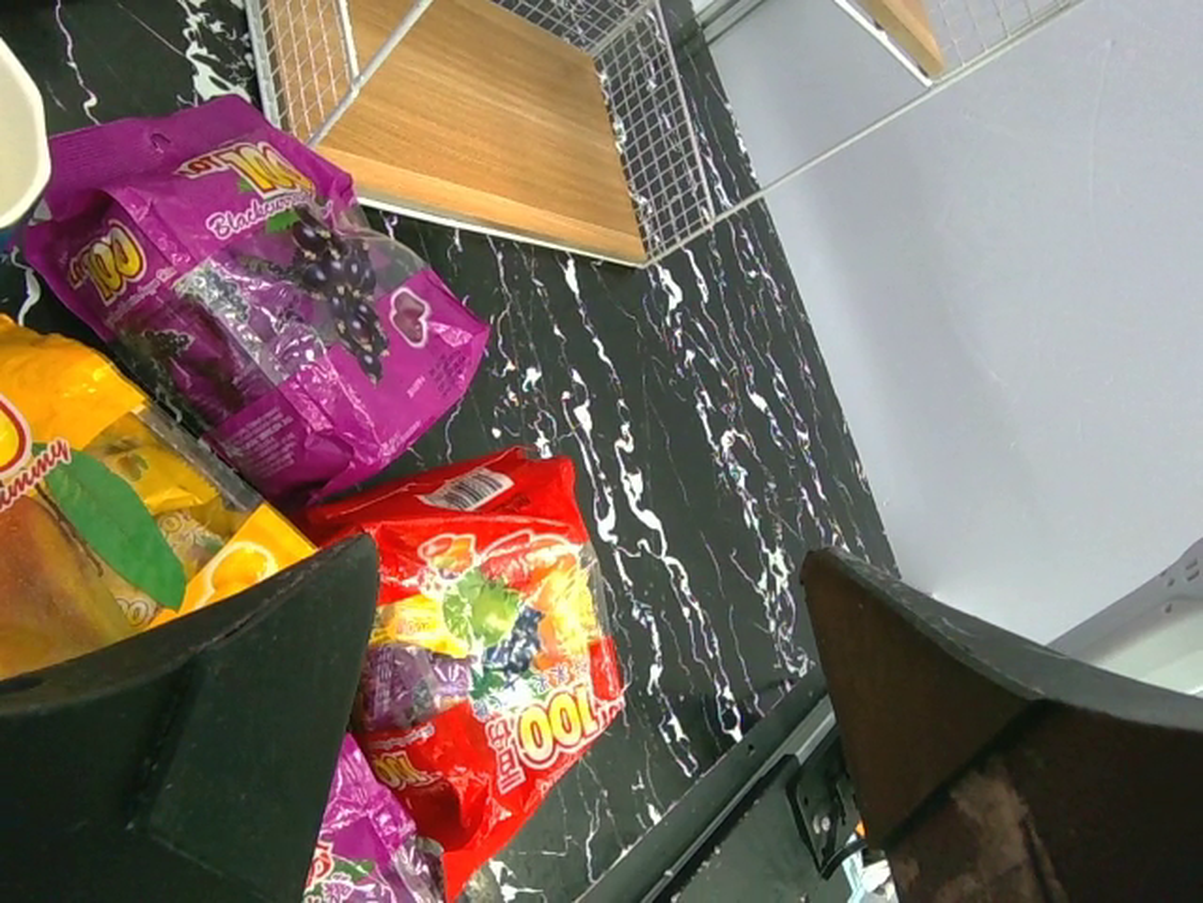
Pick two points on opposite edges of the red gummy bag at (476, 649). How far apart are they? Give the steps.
Physical span: about 16.2 cm
Endpoints: (434, 472), (520, 827)
Span in the image = sqrt((520 - 434)^2 + (827 - 472)^2) = 365 px
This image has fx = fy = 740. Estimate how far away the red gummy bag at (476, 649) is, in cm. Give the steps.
Distance = focal length * physical span / span in the image = 740 * 16.2 / 365 = 32.8 cm
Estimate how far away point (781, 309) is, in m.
0.780
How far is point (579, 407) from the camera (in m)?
0.499
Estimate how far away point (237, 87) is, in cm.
37.5
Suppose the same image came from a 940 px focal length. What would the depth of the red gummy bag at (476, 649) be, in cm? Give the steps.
Distance = focal length * physical span / span in the image = 940 * 16.2 / 365 = 41.7 cm
